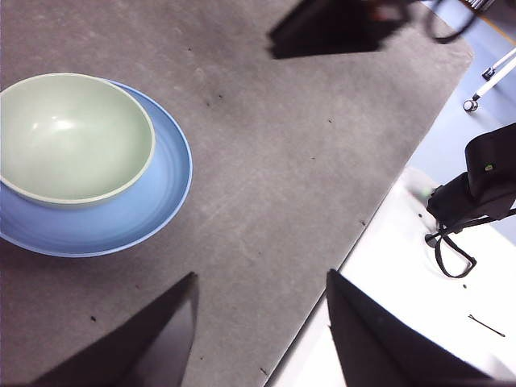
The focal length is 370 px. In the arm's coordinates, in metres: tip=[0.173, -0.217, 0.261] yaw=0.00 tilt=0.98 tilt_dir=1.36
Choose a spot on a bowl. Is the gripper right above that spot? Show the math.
Bowl: pixel (77, 137)
Spot straight below the gripper: (179, 377)
Offset right in the image ≈ -0.122 m
Offset up in the image ≈ 0.185 m
Image right, in the arm's axes = (cos(yaw), sin(yaw)) = (cos(0.00), sin(0.00)) = (1.000, 0.000)
Image up, in the arm's axes = (-sin(yaw), cos(yaw)) = (0.000, 1.000)
Move = offset right × image right + offset up × image up = -0.122 × (1.000, 0.000) + 0.185 × (0.000, 1.000) = (-0.122, 0.185) m
Goal = tip + move = (0.173, -0.217) + (-0.122, 0.185) = (0.051, -0.032) m
Length of the move = √((-0.122)² + 0.185²) = 0.222 m
Lined up (within 0.02 m)? 0.222 ≥ 0.02, so no
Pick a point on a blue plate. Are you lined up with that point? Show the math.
Blue plate: pixel (108, 227)
Spot straight below the gripper: (179, 377)
Offset right in the image ≈ -0.079 m
Offset up in the image ≈ 0.104 m
Image right, in the arm's axes = (cos(yaw), sin(yaw)) = (cos(0.00), sin(0.00)) = (1.000, 0.000)
Image up, in the arm's axes = (-sin(yaw), cos(yaw)) = (0.000, 1.000)
Move = offset right × image right + offset up × image up = -0.079 × (1.000, 0.000) + 0.104 × (0.000, 1.000) = (-0.079, 0.104) m
Goal = tip + move = (0.173, -0.217) + (-0.079, 0.104) = (0.094, -0.113) m
Length of the move = √((-0.079)² + 0.104²) = 0.131 m
Lined up (within 0.02 m)? 0.131 ≥ 0.02, so no
